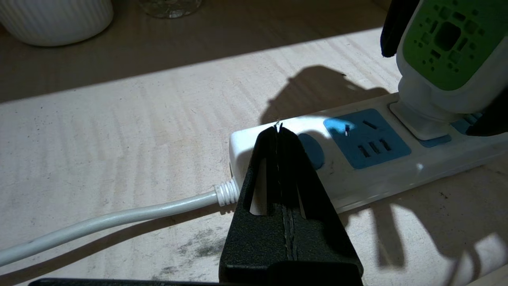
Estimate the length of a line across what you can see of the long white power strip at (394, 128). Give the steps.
Real size ≈ 5.4 cm
Endpoints: (386, 95), (409, 188)
Size in the image = √((409 − 386)² + (188 − 95)²) = 96 px
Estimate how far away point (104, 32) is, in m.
0.23
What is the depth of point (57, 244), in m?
0.12
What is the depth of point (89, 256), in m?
0.12
